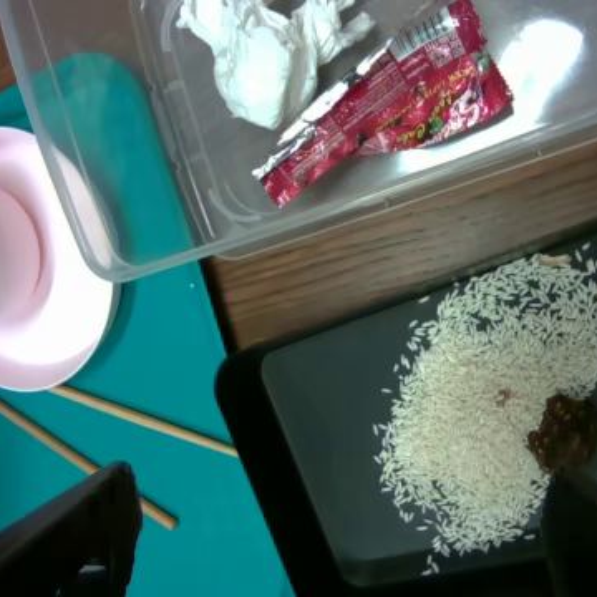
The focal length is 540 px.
**Looking at the image, how far left or right of the fingertips is the wooden chopstick located at x=29, y=425 (centimetres)? A rough figure will do. Leave out the unit. Count right as positive.**
-24

**What advance is still needed to bring the fingertips level with the wooden chopstick located at x=29, y=425 (centimetres)? A rough figure will do. Leave out the unit.**
26

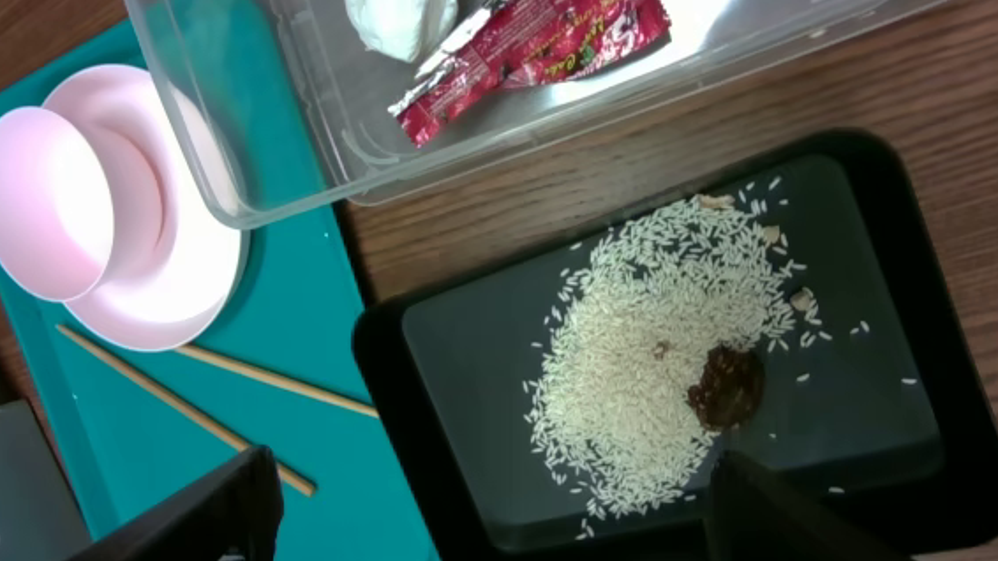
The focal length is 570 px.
**Looking at the image, how far left or right of the fingertips is the wooden chopstick located at x=152, y=387 (centimetres)? A rough figure will do. Leave out the unit. Use signs: + is right.**
-25

**What advance is still needed to bring the fingertips level with the wooden chopstick located at x=152, y=387 (centimetres)? A rough figure will do. Leave out the unit.**
27

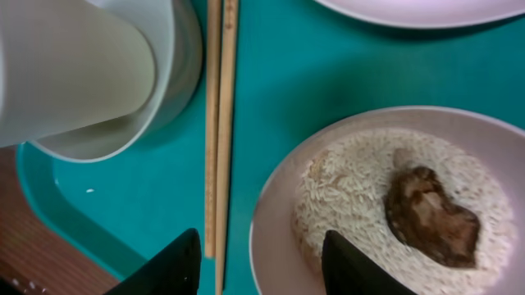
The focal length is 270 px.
**Looking at the image, how far left or right of the fingertips is the white cup located at x=77, y=64 (centimetres)? A rough figure will do. Leave out the unit. Positive means right.**
-7

**What advance is still needed to bring the fingertips level with the white cup located at x=77, y=64 (centimetres)? A rough figure will do. Leave out the unit.**
3

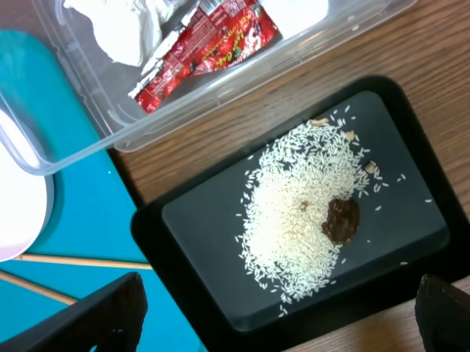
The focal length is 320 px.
**Looking at the image, how far left or right of the fingertips is the wooden chopstick located at x=2, y=275 (centimetres)? A rough figure will do. Leave out the unit. Use signs: + is right.**
-33

**What advance is still needed to bring the fingertips level with the wooden chopstick located at x=2, y=275 (centimetres)? A rough figure will do. Leave out the unit.**
22

